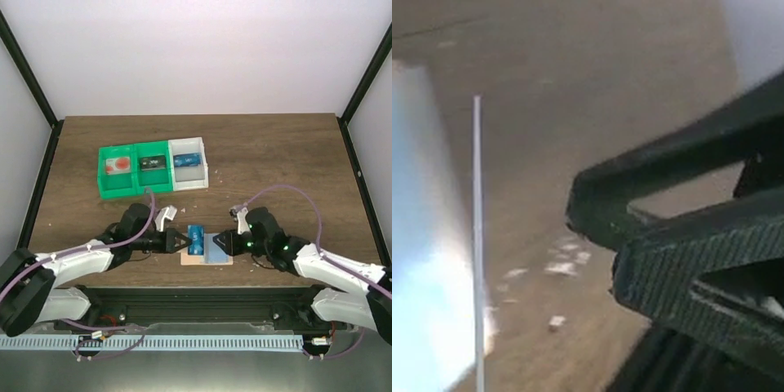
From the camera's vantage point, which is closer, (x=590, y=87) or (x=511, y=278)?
(x=511, y=278)

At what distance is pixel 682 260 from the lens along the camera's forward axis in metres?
0.141

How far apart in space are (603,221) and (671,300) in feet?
0.109

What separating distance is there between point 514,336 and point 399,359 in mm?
77

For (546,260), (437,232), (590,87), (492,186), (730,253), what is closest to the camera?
(730,253)

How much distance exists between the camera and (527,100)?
0.307 meters

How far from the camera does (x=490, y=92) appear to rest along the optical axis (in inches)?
11.07

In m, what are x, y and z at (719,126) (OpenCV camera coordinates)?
(0.030, -0.016, 0.174)

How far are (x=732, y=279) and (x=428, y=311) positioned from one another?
3.56 inches

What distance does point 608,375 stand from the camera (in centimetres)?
33.3

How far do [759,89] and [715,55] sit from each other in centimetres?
41.6

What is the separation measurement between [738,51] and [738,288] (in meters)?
0.508

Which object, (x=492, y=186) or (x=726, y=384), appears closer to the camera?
(x=492, y=186)

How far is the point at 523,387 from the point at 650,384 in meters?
0.125

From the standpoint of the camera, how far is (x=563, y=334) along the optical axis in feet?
0.992

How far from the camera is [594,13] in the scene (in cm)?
38.7

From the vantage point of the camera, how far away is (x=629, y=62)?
1.382 feet

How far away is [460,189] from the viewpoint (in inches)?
9.89

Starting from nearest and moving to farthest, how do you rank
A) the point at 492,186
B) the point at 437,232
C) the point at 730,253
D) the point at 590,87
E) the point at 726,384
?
the point at 730,253, the point at 437,232, the point at 492,186, the point at 590,87, the point at 726,384

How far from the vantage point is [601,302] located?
1.113 ft

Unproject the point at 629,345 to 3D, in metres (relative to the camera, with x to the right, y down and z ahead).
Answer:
(0.021, 0.077, 0.359)

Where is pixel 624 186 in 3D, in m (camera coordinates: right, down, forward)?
(0.008, -0.002, 0.168)

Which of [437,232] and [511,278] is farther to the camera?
[511,278]
